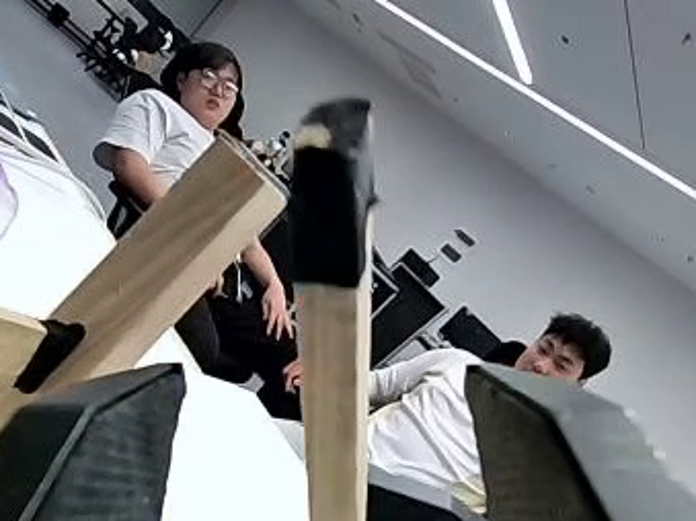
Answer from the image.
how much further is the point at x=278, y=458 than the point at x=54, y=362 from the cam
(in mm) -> The depth of the point at x=278, y=458 exceeds that of the point at x=54, y=362 by 436 millimeters.
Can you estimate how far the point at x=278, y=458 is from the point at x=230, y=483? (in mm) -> The vector from the point at x=230, y=483 to the point at x=278, y=458 has a length of 129 millimeters.
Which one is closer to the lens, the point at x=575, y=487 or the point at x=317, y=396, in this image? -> Measured from the camera, the closer of the point at x=575, y=487 and the point at x=317, y=396 is the point at x=575, y=487.
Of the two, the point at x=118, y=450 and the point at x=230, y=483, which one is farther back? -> Of the point at x=118, y=450 and the point at x=230, y=483, the camera is farther from the point at x=230, y=483.
